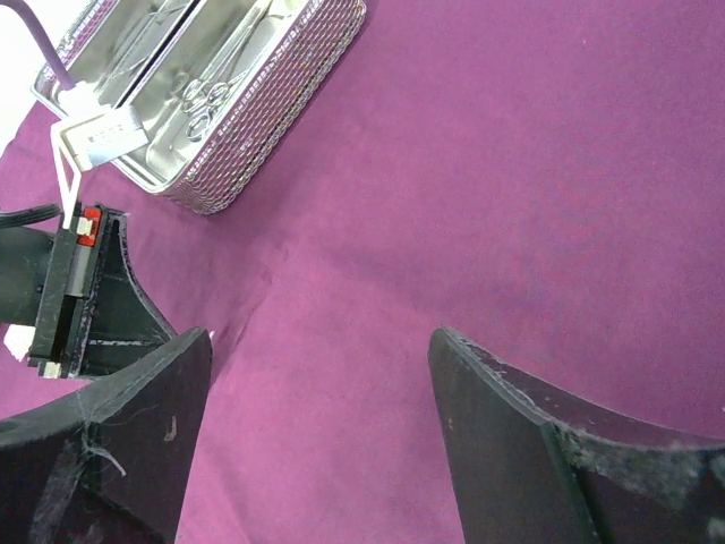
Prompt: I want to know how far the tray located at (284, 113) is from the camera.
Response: Roughly 0.409 meters

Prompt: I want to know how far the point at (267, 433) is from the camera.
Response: Roughly 0.324 meters

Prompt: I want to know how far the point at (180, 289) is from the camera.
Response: Roughly 0.408 meters

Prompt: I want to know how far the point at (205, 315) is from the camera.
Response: Roughly 0.385 meters

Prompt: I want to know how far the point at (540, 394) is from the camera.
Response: Roughly 0.094 meters

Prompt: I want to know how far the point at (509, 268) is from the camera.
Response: Roughly 0.300 meters

